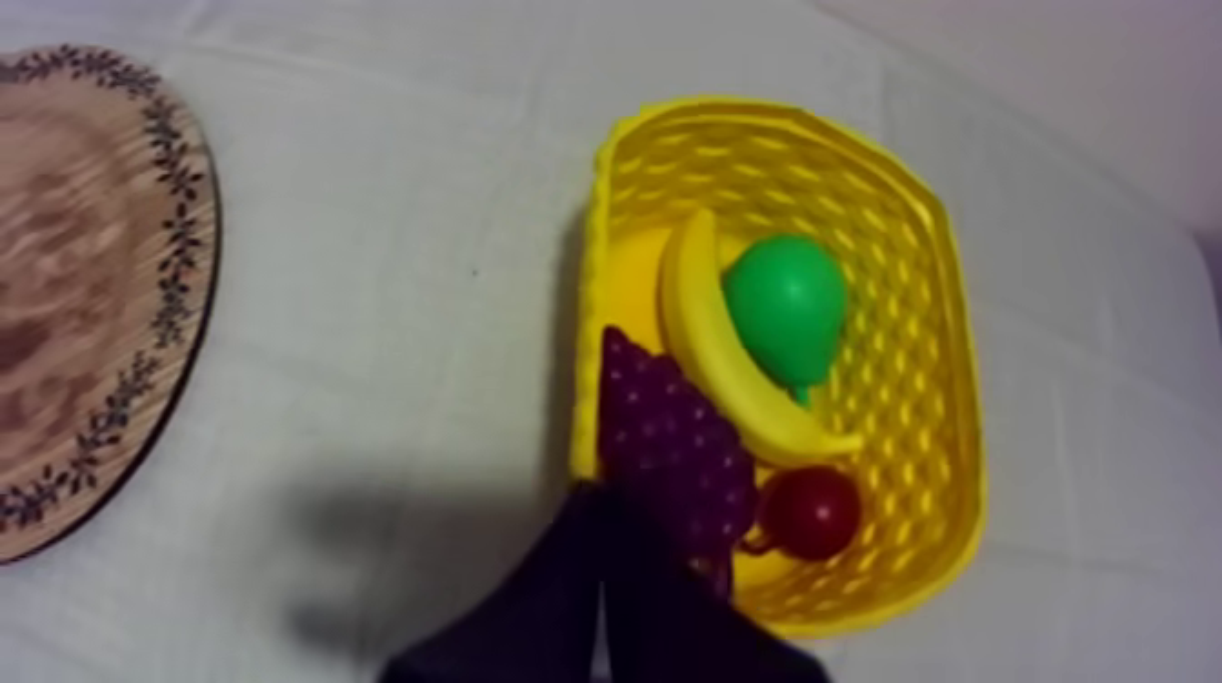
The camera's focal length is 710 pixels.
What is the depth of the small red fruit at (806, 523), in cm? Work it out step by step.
Actual size: about 4.3 cm
Endpoints: (801, 558), (815, 466)
Size in the image = sqrt((815 - 801)^2 + (558 - 466)^2) = 93 px
Distance = focal length * actual size / size in the image = 710 * 4.3 / 93 = 32.8 cm
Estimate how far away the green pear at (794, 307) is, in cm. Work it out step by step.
Actual size: about 6.3 cm
Endpoints: (750, 352), (839, 263)
Size in the image = sqrt((839 - 750)^2 + (352 - 263)^2) = 126 px
Distance = focal length * actual size / size in the image = 710 * 6.3 / 126 = 35.5 cm
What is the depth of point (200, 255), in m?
0.29
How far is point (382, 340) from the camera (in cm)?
31.7
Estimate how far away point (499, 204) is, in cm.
35.6
